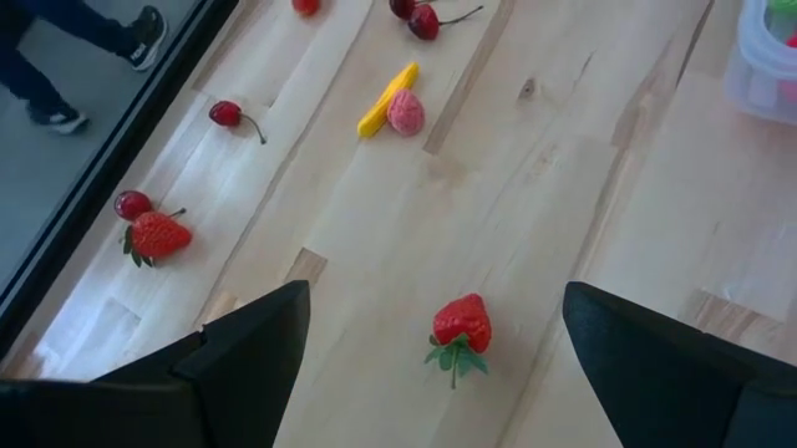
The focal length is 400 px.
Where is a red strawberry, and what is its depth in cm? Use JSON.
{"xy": [461, 329], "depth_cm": 21.3}
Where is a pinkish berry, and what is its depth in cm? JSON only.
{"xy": [407, 113], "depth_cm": 27.1}
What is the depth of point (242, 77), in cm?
33.7
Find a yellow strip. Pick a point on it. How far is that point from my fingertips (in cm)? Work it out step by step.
Where the fingertips would meet: pixel (439, 298), depth: about 11.0 cm
Yellow strip: pixel (387, 97), depth: about 28.5 cm
Ahead = object depth - fingertip depth = 28.5 - 11.0 = 17.5 cm
Right of the fingertips: about -2.0 cm
Down from the fingertips: about -11.2 cm
Straight-line distance = sqrt(ahead^2 + right^2 + down^2) = sqrt(17.5^2 + (-2.0)^2 + (-11.2)^2) = 20.9 cm
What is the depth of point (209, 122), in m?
0.331
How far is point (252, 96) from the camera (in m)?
0.328
